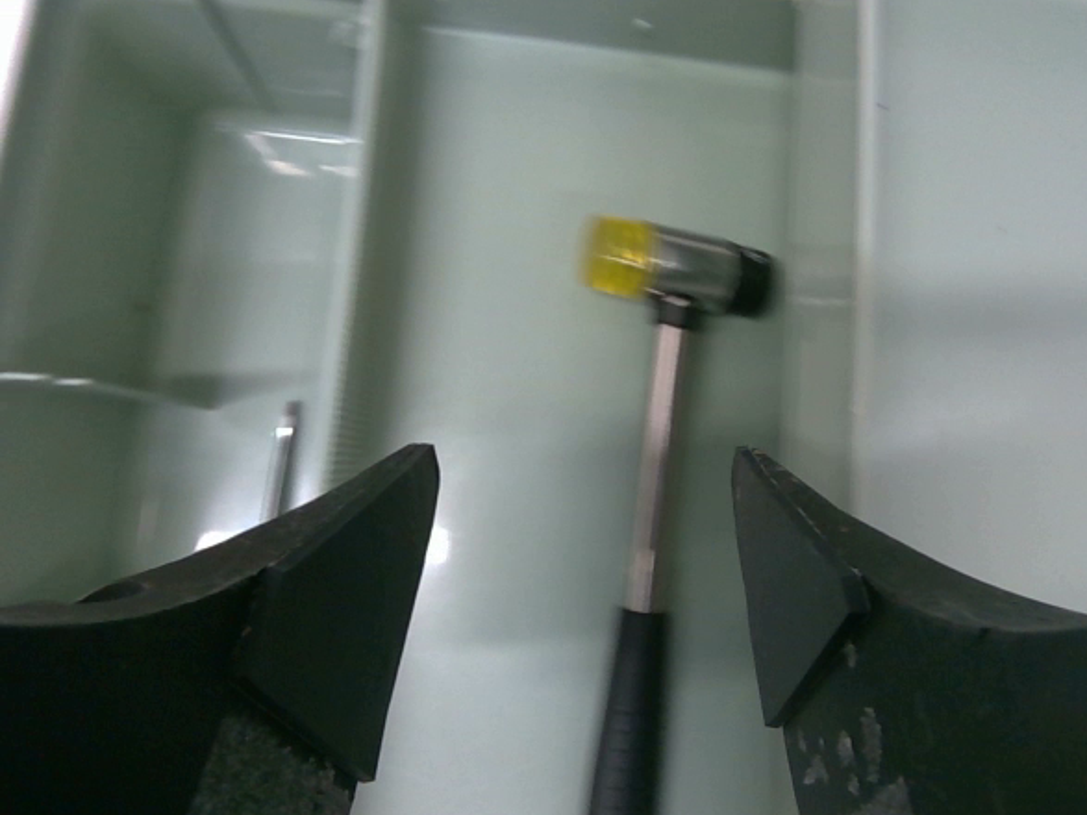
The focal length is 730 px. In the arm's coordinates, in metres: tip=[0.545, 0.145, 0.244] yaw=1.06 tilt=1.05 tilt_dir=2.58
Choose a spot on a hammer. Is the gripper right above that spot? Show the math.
Hammer: at (649, 469)
Spot straight below the gripper: (573, 477)
Error right in the picture ≈ 0.024 m
Error up in the picture ≈ 0.002 m
Picture right, in the arm's axes = (cos(yaw), sin(yaw)) = (cos(1.06), sin(1.06)) = (0.489, 0.872)
Picture up, in the arm's axes = (-sin(yaw), cos(yaw)) = (-0.872, 0.489)
Move = error right × picture right + error up × picture up = 0.024 × (0.489, 0.872) + 0.002 × (-0.872, 0.489) = (0.010, 0.022) m
Goal = tip + move = (0.545, 0.145) + (0.010, 0.022) = (0.555, 0.167) m
Distance to move = √(0.010² + 0.022²) = 0.024 m
Lined up (within 0.02 m)? 0.024 ≥ 0.02, so no
